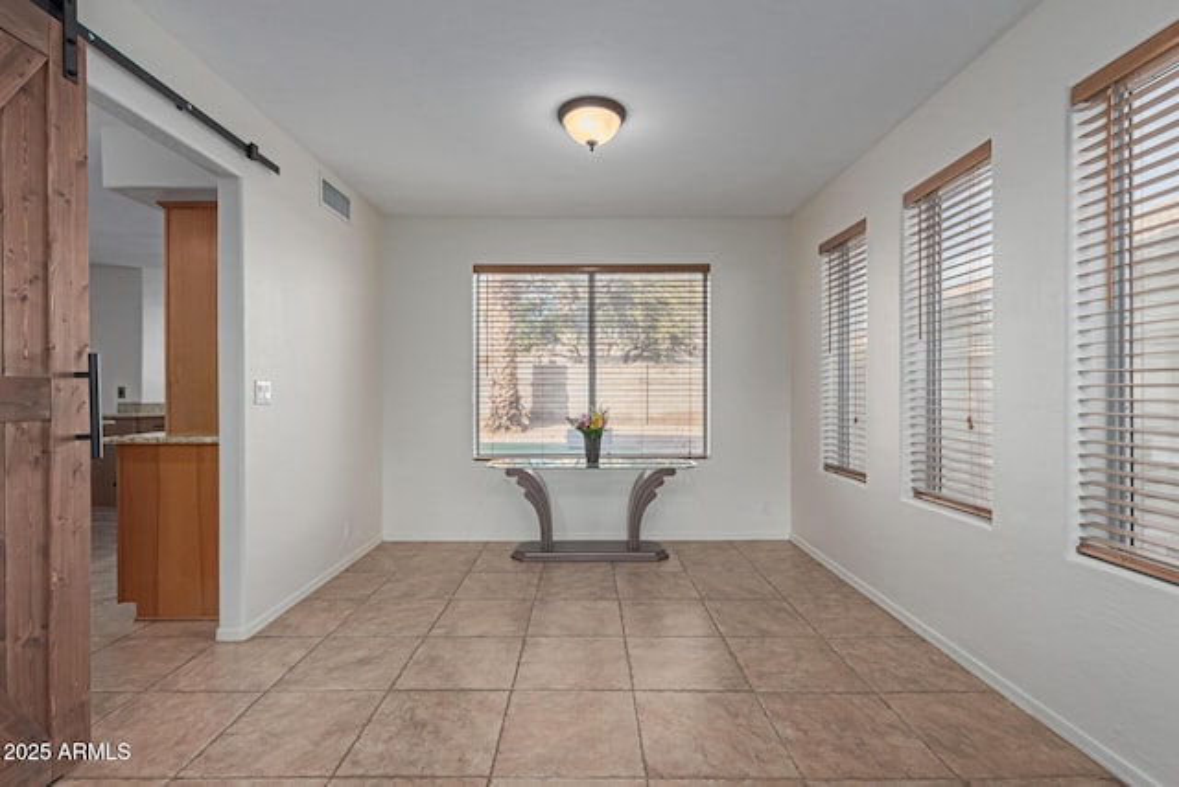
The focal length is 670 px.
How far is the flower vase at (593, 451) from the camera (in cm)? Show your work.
Endpoints: (592, 429), (592, 468)
Actual size ~ 28.8 cm
Size in pixels = 468 - 429 = 39 px
Depth = focal length * actual size / size in pixels = 670 * 28.8 / 39 = 494.8 cm
